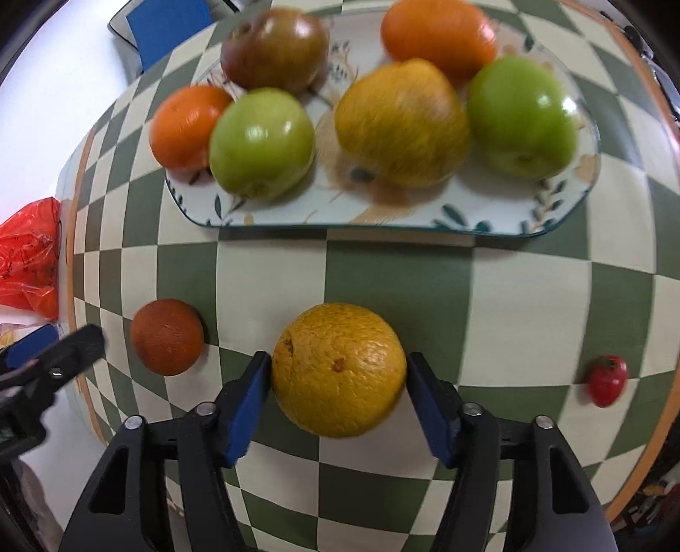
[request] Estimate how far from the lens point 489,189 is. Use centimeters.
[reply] Roughly 10.8 cm.
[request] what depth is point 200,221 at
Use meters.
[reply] I'd say 0.137 m.
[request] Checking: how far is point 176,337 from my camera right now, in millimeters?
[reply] It's roughly 137 mm from the lens.
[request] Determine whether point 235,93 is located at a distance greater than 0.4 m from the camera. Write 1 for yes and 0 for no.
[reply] 0
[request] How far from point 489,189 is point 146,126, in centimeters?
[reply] Estimated: 33.3 cm.
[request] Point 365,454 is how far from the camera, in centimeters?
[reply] Approximately 14.1 cm.
